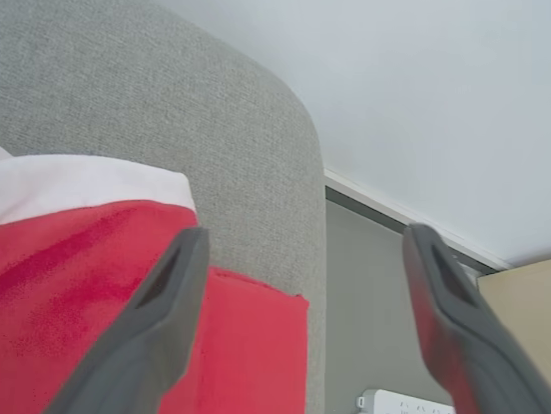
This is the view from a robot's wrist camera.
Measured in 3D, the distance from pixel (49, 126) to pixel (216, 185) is 8.2cm.
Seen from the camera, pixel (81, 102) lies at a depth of 22.3cm.
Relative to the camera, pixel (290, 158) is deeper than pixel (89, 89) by 8.0cm.
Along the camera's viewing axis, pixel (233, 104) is 28.8cm out.
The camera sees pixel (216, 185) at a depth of 26.0cm.
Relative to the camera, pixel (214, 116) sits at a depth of 27.3cm.
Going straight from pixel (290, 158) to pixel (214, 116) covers 5.8cm.
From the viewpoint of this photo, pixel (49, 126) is 21.1cm away.
